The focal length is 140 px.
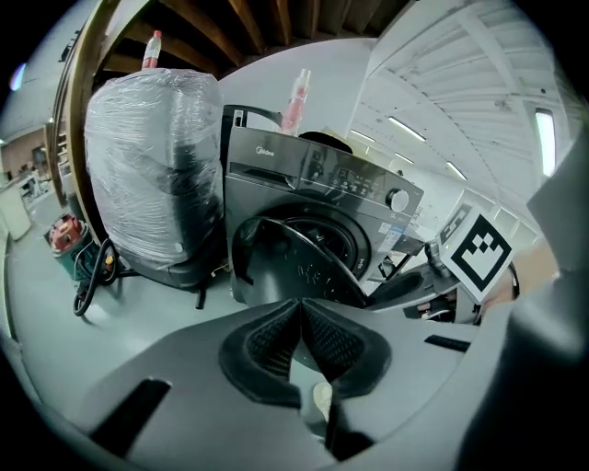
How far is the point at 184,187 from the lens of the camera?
47.7 cm

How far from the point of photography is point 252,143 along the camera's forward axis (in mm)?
304

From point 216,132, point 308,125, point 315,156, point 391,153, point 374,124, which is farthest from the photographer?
point 391,153

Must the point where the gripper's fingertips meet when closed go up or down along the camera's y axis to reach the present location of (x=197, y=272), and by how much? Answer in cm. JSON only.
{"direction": "down", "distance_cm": 17.1}

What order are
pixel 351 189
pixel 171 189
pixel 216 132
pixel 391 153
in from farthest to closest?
pixel 391 153, pixel 216 132, pixel 171 189, pixel 351 189

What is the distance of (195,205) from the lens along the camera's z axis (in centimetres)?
57.8

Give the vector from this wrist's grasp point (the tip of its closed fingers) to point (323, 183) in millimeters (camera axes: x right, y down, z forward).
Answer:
(61, -180, 229)

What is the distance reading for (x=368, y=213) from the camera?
0.37 metres

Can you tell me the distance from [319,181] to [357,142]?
5.95 metres

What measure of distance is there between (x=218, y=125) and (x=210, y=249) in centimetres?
70.9

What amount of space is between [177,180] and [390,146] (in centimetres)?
641.1

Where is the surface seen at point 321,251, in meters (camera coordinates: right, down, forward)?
(0.038, 0.028, 0.205)

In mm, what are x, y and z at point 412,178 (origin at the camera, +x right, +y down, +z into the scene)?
(5098, -2381, 4795)

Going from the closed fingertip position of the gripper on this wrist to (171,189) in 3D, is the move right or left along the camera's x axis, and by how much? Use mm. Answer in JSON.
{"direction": "left", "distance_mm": 501}

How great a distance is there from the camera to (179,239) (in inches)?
20.86

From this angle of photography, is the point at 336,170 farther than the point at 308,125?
No

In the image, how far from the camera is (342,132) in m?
1.40

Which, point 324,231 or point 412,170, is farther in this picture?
point 412,170

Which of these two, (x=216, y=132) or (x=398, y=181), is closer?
(x=398, y=181)

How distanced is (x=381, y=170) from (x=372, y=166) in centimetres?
3.0

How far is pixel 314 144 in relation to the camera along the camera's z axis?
294 millimetres

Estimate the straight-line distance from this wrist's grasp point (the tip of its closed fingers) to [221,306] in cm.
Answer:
82.3

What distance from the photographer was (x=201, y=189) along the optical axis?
1.918ft

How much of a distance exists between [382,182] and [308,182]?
0.20 m

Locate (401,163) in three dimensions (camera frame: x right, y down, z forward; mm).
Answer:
(4438, -2951, 4651)

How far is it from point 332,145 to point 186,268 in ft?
2.95

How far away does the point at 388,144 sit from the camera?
4.14 meters
